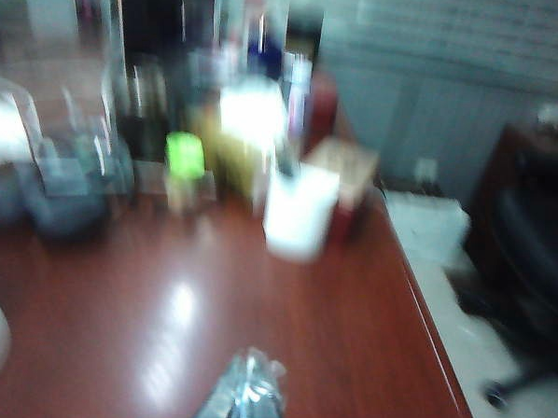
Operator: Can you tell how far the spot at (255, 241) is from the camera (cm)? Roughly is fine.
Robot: 58 cm
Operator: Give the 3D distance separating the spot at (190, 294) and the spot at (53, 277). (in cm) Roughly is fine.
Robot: 15 cm
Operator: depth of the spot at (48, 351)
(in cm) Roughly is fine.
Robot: 38 cm
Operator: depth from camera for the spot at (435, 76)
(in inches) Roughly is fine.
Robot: 71 in
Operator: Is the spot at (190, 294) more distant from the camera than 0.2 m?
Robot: yes
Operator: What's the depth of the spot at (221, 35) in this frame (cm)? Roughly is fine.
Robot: 150 cm
